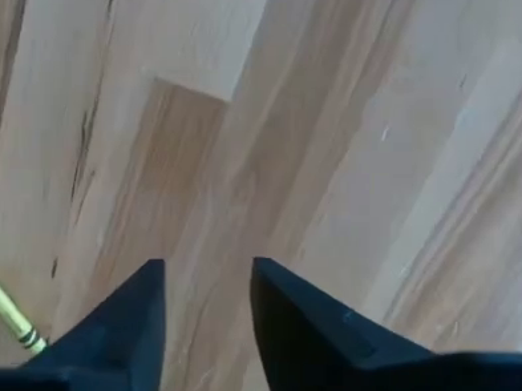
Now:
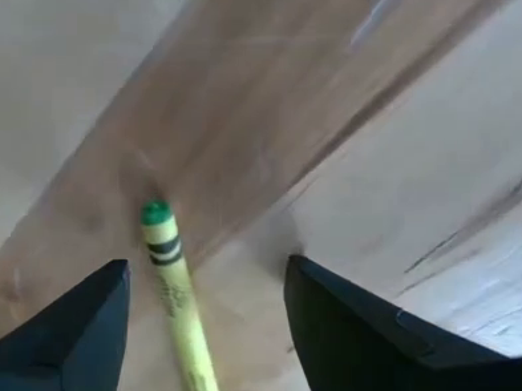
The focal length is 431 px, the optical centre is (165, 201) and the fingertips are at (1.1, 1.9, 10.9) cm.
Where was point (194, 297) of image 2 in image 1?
out of view
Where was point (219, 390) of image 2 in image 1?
[28, 321]
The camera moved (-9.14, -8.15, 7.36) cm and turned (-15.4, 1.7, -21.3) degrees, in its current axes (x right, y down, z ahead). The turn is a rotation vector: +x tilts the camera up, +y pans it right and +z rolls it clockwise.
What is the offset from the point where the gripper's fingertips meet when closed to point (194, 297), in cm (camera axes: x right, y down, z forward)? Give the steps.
Match in image 1: out of view, so can't triangulate
Depth by eye ≈ 11.6 cm
Right of the camera = (x - centre x) × depth / focal length = (194 - 165) × 11.6 / 431 = 0.8 cm
Down from the camera = (y - centre y) × depth / focal length = (297 - 201) × 11.6 / 431 = 2.6 cm
Offset = (right, down, depth) - fingertips = (0.8, 2.6, 11.6) - (1.1, 1.9, 10.9) = (-0.3, 0.7, 0.7) cm
If I closed now, would that point be between the fingertips? yes
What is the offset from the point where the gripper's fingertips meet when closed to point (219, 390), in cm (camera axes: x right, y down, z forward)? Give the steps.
Match in image 1: (28, 321)
Lens distortion: small
Without the rotation = (28, 321) rotated by (15.4, -1.7, 21.3) degrees = (4, 146)
Shift in y = 146 - 390 = -244 px
Pixels from centre = 146 - 201 = -55 px
Depth = (focal length × move down - pixels from centre × move ahead) / shift = (431 × (-8.15) - (-55) × 7.36) / (-244) = (-3512.65 - (-404.8)) / (-244) = -3107.85 / (-244) = 12.7 cm
Right of the camera = (x - centre x) × depth / focal length = (219 - 165) × 12.7 / 431 = 1.6 cm
Down from the camera = (y - centre y) × depth / focal length = (390 - 201) × 12.7 / 431 = 5.6 cm
Offset = (right, down, depth) - fingertips = (1.6, 5.6, 12.7) - (1.1, 1.9, 10.9) = (0.5, 3.7, 1.8) cm
If I closed now, would that point be between the fingertips? no
